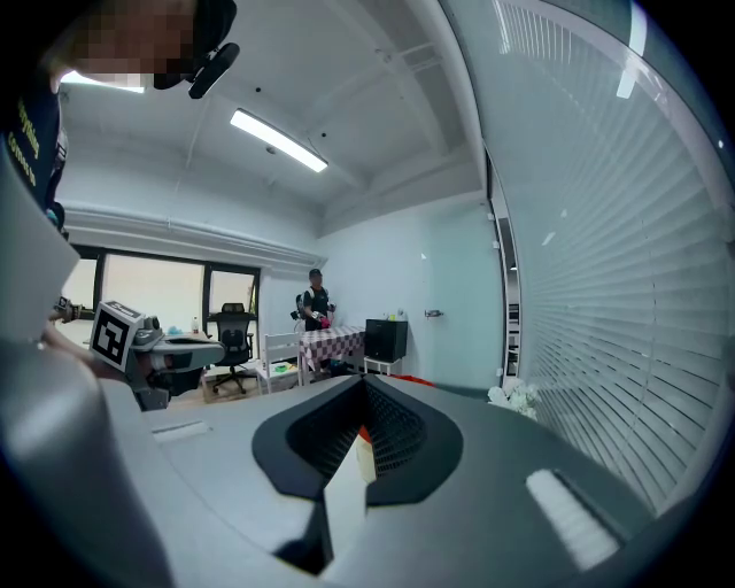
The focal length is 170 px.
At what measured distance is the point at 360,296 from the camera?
2789mm

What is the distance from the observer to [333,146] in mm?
2179

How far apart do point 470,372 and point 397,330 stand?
101.0 centimetres

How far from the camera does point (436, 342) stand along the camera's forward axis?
2.006 metres

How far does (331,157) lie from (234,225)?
73.00 inches

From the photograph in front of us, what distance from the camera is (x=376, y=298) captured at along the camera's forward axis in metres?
2.601

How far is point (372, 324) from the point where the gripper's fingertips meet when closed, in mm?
2074

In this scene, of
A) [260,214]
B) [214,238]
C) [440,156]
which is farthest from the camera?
[260,214]

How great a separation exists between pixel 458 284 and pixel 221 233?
3072 mm

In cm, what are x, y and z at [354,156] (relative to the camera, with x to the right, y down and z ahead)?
(-19.1, -219.5, 242.9)

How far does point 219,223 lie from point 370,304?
270.1cm

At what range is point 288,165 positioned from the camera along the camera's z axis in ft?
7.893

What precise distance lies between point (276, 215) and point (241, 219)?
0.656 meters

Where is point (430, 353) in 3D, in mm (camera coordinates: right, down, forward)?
(817, 807, 2048)

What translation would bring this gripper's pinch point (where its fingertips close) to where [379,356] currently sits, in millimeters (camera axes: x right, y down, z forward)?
(175, 770, 1932)

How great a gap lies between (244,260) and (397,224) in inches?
101.20

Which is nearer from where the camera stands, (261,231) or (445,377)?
(445,377)

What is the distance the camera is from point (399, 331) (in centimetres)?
205.2

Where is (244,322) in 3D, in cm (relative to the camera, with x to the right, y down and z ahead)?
(-187.0, 49.7, 230.8)

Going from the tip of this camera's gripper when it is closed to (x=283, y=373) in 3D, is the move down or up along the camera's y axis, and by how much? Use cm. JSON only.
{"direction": "down", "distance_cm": 82.0}

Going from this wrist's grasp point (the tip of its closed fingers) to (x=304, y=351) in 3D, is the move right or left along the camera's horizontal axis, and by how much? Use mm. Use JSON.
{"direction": "left", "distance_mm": 610}

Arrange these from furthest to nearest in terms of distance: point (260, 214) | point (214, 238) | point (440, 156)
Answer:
point (260, 214) → point (440, 156) → point (214, 238)

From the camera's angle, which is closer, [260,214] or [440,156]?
[440,156]

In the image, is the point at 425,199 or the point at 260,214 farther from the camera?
the point at 260,214

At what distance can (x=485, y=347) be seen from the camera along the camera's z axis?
5.445 feet

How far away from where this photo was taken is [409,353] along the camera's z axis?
87.36 inches

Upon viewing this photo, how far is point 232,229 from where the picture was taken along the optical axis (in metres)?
2.264
